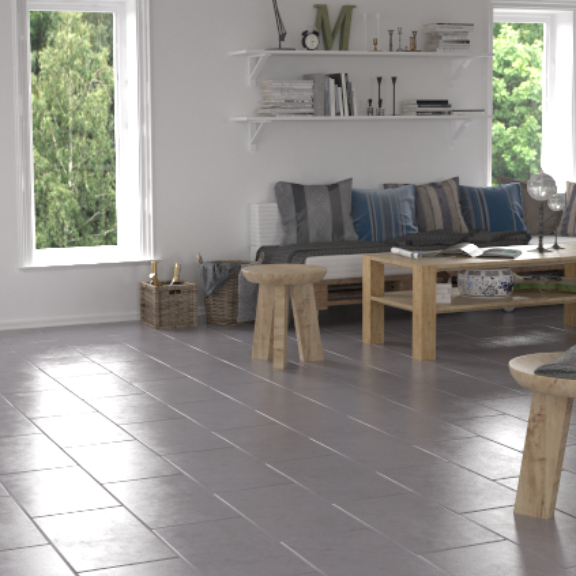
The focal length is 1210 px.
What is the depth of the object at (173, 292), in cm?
741.3
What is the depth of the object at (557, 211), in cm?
682.3
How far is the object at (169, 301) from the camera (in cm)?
727.5
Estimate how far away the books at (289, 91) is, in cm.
771.4
